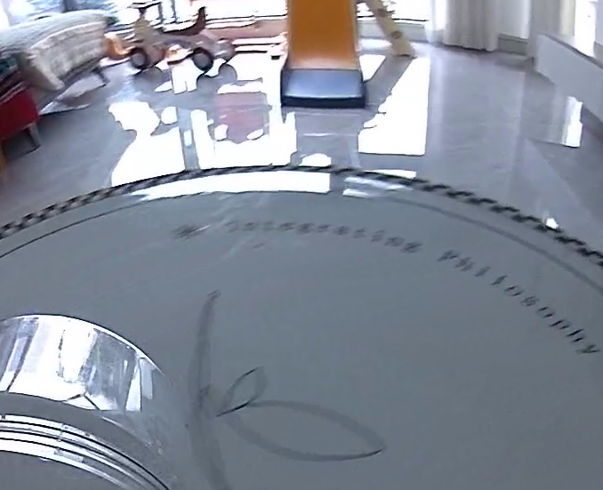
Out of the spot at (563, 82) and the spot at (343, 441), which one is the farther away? the spot at (563, 82)
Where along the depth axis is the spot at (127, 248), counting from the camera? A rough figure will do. I'd estimate 45 cm.
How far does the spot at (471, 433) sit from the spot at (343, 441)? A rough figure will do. approx 8 cm
